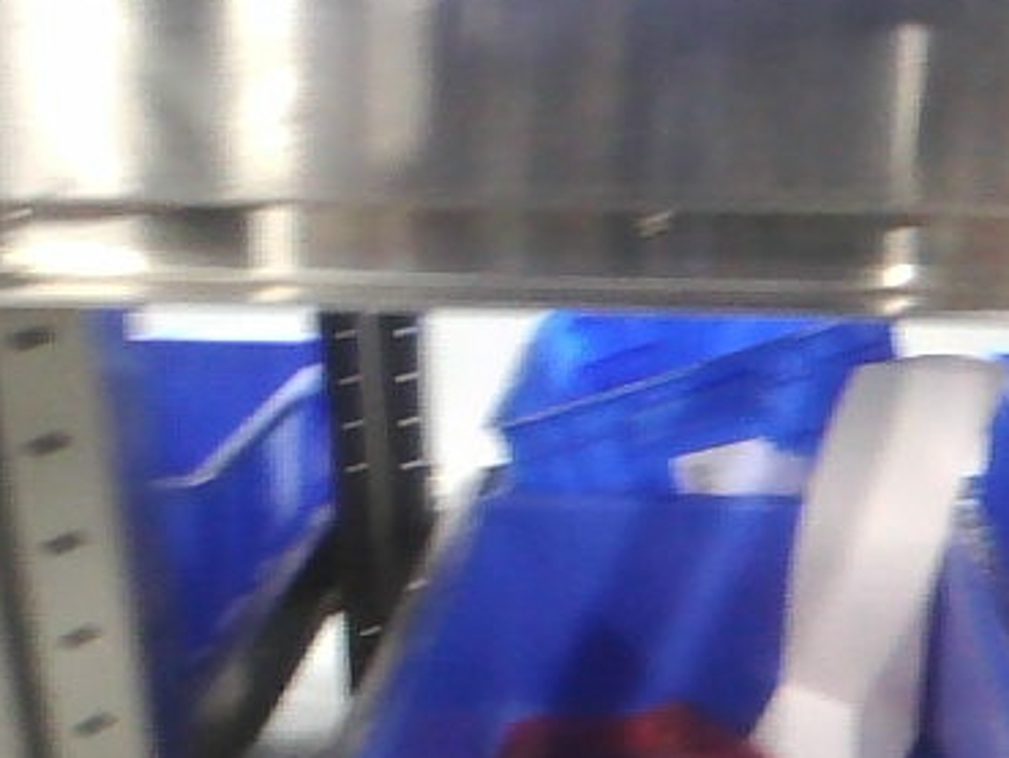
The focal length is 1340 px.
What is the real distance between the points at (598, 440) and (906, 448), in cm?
23.4
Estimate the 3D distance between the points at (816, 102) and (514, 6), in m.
0.087
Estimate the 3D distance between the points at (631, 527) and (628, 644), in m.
0.092
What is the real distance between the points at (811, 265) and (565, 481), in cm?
64.6
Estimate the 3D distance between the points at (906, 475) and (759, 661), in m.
0.189
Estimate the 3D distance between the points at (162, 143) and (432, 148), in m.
0.079
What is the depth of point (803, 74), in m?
0.367
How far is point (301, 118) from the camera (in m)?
0.384
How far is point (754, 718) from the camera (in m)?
1.010
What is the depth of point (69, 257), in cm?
43.3
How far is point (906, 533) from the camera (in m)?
0.928
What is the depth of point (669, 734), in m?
0.963
